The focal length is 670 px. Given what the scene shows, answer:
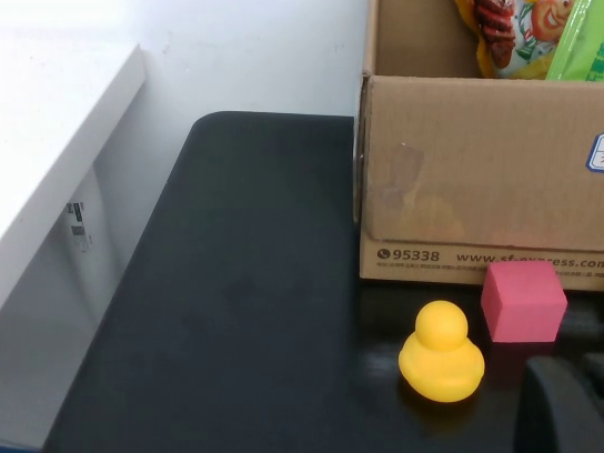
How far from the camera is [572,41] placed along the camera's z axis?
39.7 cm

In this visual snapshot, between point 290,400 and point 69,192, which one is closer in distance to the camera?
point 290,400

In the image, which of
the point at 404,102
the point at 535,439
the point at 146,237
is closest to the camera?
the point at 535,439

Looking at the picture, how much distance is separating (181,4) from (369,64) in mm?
274

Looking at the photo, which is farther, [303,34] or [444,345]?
[303,34]

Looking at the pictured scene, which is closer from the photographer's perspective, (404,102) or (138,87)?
(404,102)

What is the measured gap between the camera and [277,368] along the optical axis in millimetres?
387

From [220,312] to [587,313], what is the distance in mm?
229

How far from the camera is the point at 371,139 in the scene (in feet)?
1.199

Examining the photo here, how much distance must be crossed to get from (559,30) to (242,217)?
25.0cm

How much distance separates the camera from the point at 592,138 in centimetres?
35.3

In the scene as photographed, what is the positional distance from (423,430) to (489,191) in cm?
13.7

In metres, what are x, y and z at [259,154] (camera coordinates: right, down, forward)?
(-0.036, -0.061, 0.567)

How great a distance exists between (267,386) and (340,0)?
1.100ft

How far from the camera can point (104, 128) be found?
549 mm

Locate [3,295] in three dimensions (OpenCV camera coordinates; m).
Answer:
(-0.182, 0.042, 0.413)

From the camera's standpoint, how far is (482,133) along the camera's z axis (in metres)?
0.356

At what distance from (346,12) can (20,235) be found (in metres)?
0.314

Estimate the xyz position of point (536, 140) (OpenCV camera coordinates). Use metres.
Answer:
(0.124, -0.046, 0.356)

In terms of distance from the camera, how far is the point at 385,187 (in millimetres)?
386

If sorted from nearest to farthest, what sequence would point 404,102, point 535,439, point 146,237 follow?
point 535,439 < point 404,102 < point 146,237

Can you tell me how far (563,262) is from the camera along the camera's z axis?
41.5 cm

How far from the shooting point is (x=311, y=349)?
397 millimetres
